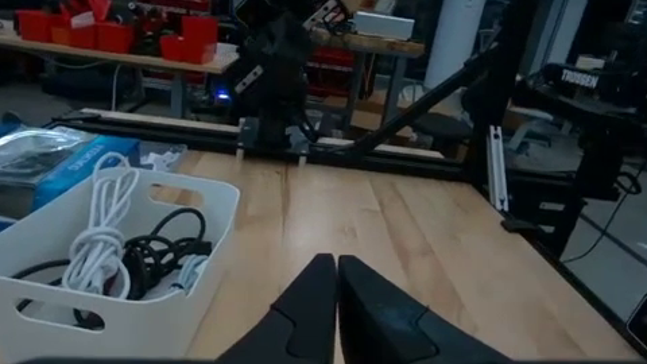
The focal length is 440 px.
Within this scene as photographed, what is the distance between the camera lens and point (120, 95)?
307.7 centimetres

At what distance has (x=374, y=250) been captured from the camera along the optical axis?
1.703 feet

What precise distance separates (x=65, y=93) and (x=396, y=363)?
365.5 cm

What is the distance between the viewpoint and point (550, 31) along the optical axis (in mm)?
4271

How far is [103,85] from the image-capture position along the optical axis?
3.062 m

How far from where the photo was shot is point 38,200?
0.398 m

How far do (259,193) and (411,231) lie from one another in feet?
0.716

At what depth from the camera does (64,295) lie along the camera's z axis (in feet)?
0.803

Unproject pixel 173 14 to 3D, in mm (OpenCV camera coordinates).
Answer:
(-791, -880, 2294)

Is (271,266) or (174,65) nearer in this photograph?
(271,266)

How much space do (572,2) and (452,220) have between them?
442.9 cm

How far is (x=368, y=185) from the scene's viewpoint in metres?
0.723

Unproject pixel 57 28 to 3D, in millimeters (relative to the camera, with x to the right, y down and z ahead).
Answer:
(-1344, -772, 2162)

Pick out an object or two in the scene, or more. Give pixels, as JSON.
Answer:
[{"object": "white cable", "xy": [105, 232]}, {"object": "black cable", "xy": [167, 248]}]

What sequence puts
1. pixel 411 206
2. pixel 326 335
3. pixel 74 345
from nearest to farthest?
pixel 326 335, pixel 74 345, pixel 411 206

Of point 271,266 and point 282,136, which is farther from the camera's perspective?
point 282,136

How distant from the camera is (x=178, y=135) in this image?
30.43 inches

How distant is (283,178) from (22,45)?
2.173m
